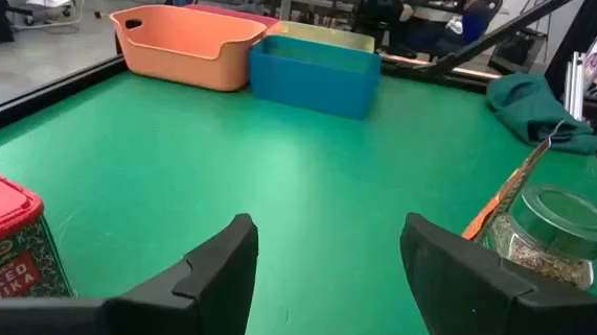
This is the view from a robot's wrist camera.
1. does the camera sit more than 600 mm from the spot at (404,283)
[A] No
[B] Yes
[A] No
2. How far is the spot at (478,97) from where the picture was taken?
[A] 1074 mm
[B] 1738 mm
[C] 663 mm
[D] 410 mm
[C] 663 mm
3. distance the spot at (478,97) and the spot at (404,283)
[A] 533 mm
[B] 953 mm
[A] 533 mm
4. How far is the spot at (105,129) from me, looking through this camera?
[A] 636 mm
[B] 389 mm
[B] 389 mm
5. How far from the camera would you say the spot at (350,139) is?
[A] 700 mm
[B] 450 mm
[B] 450 mm
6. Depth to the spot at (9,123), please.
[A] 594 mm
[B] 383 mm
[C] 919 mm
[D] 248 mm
[B] 383 mm
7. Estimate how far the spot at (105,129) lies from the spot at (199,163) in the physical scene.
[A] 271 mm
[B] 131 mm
[B] 131 mm
